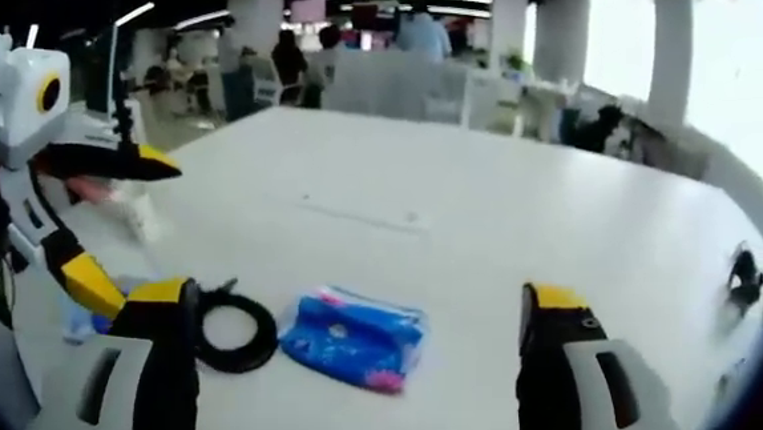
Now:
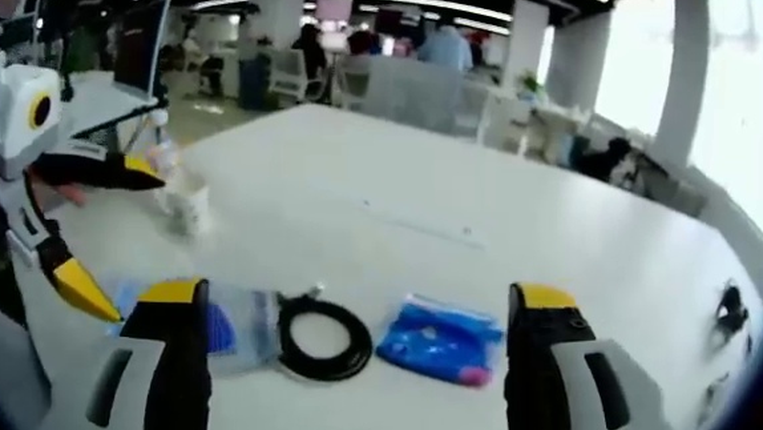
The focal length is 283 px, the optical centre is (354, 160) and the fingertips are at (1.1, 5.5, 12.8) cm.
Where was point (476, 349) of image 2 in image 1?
[391, 350]
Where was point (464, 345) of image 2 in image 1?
[377, 345]
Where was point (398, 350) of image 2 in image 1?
[300, 347]
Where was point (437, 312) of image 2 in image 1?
[346, 307]
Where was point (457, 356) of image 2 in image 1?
[365, 356]
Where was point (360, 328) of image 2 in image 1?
[269, 321]
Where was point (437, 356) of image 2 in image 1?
[342, 355]
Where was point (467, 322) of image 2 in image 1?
[383, 320]
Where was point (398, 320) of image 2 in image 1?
[299, 314]
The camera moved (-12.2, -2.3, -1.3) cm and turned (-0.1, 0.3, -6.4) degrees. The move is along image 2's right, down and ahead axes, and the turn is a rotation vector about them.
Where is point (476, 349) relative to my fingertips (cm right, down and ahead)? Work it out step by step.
Match in image 1: (391, 350)
Lens distortion: too large to triangulate
Depth ≈ 24.2 cm
Right of the camera ≈ 13.7 cm
Down from the camera ≈ 21.1 cm
Offset = (right, down, depth) - fingertips = (13.7, 21.1, 24.2) - (1.1, 5.5, 12.8) = (12.6, 15.6, 11.4) cm
Between the fingers? no
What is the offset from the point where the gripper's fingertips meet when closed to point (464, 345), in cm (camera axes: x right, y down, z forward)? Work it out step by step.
Match in image 1: (377, 345)
Lens distortion: too large to triangulate
Depth ≈ 24.9 cm
Right of the camera ≈ 12.3 cm
Down from the camera ≈ 20.7 cm
Offset = (right, down, depth) - fingertips = (12.3, 20.7, 24.9) - (1.1, 5.5, 12.8) = (11.2, 15.2, 12.1) cm
Between the fingers? no
